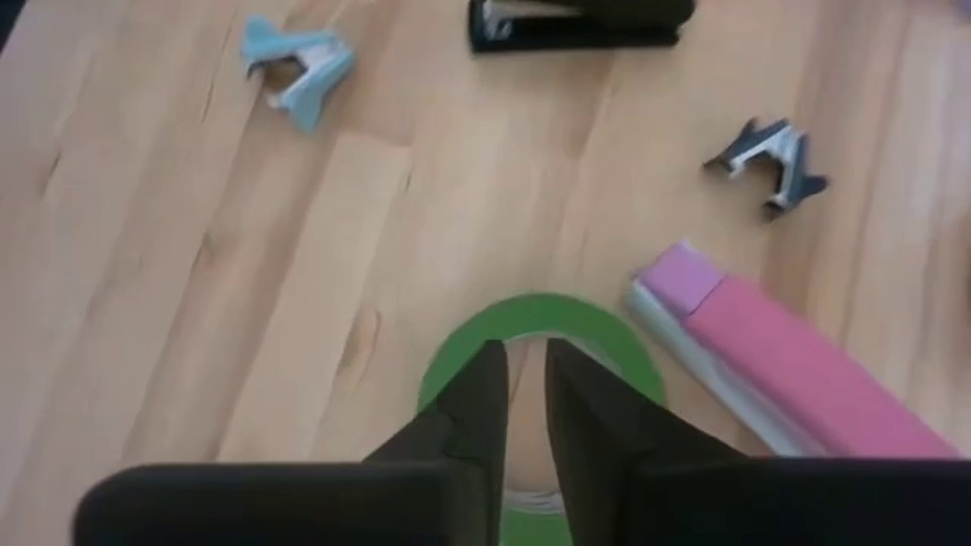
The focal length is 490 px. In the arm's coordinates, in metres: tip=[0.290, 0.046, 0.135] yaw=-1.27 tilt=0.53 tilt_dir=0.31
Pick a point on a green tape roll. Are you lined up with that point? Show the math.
Green tape roll: at (554, 316)
Where the gripper would land: (502, 360)
Gap right in the picture: about 0.024 m
Gap up in the picture: about 0.022 m
Picture right, in the arm's axes = (cos(yaw), sin(yaw)) = (cos(-1.27), sin(-1.27)) = (0.296, -0.955)
Picture up, in the arm's axes = (-sin(yaw), cos(yaw)) = (0.955, 0.296)
Move = gap right * picture right + gap up * picture up = 0.024 * (0.296, -0.955) + 0.022 * (0.955, 0.296) = (0.028, -0.016) m
Target = tip + move = (0.290, 0.046) + (0.028, -0.016) = (0.318, 0.030) m
Distance to move = sqrt(0.028^2 + (-0.016)^2) = 0.032 m
Lined up (within 0.02 m)? 0.032 >= 0.02, so no
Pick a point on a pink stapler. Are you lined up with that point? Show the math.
Pink stapler: at (800, 393)
Where the gripper would land: (502, 360)
Gap right in the picture: about 0.116 m
Gap up in the picture: about -0.012 m
Picture right, in the arm's axes = (cos(yaw), sin(yaw)) = (cos(-1.27), sin(-1.27)) = (0.296, -0.955)
Picture up, in the arm's axes = (-sin(yaw), cos(yaw)) = (0.955, 0.296)
Move = gap right * picture right + gap up * picture up = 0.116 * (0.296, -0.955) + (-0.012) * (0.955, 0.296) = (0.023, -0.114) m
Target = tip + move = (0.290, 0.046) + (0.023, -0.114) = (0.313, -0.068) m
Distance to move = sqrt(0.023^2 + (-0.114)^2) = 0.116 m
Lined up (within 0.02 m)? 0.116 >= 0.02, so no
